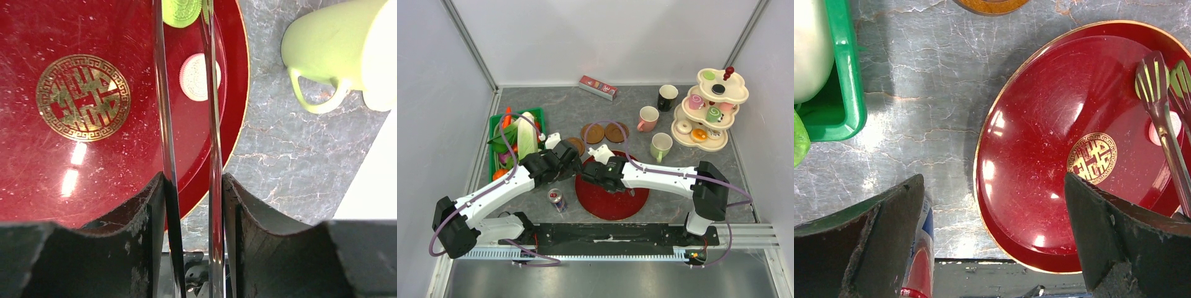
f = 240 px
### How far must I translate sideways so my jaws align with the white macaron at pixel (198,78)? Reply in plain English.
0.5 cm right, more or less.

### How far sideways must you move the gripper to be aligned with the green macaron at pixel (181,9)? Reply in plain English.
0.9 cm left to line up with the green macaron at pixel (181,9).

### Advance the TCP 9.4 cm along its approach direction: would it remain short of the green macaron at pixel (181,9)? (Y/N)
Y

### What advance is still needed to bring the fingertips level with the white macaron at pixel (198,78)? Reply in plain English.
12.0 cm along the approach axis.

